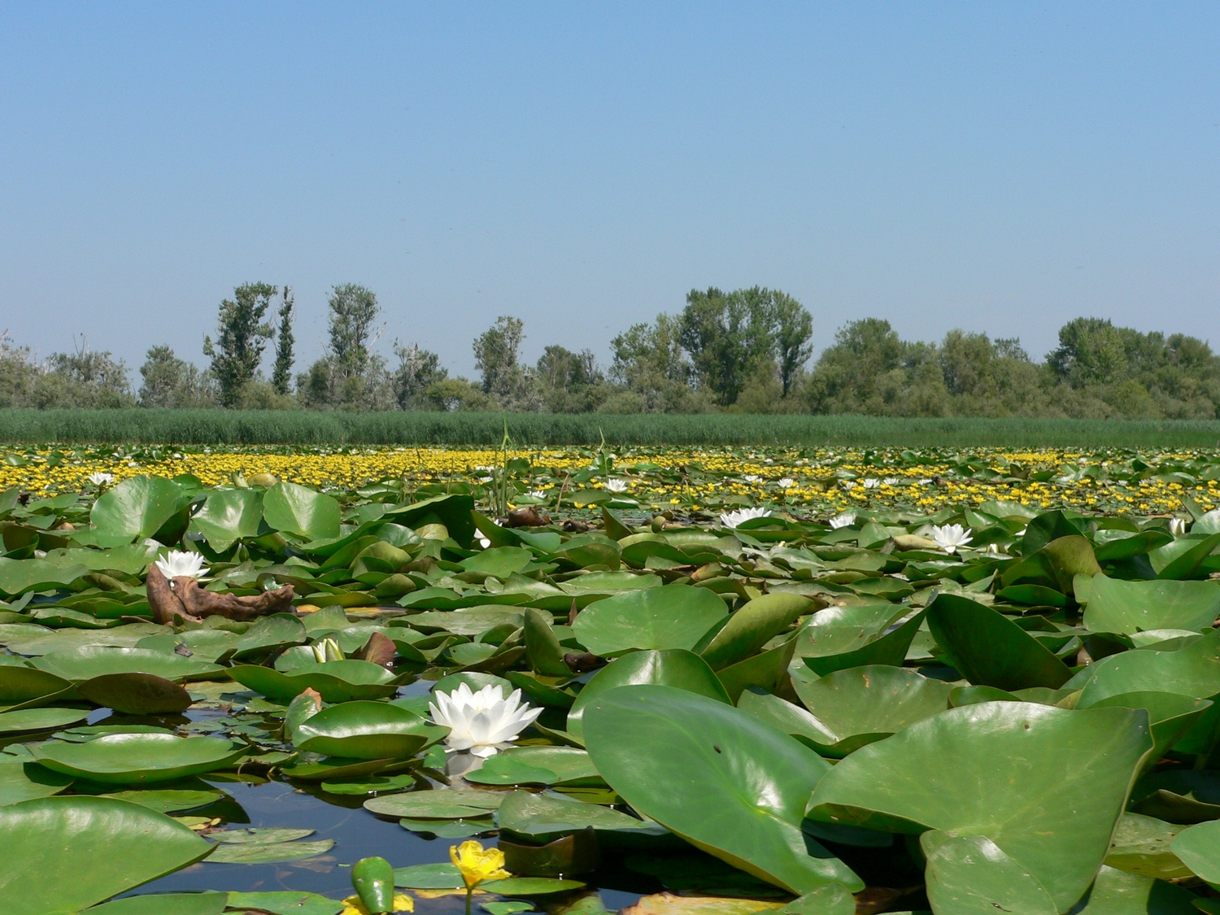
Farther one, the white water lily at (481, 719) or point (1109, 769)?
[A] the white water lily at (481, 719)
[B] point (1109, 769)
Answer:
A
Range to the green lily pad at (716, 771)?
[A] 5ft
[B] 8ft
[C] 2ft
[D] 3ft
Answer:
D
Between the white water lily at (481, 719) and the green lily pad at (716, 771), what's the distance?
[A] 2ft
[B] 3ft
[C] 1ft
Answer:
C
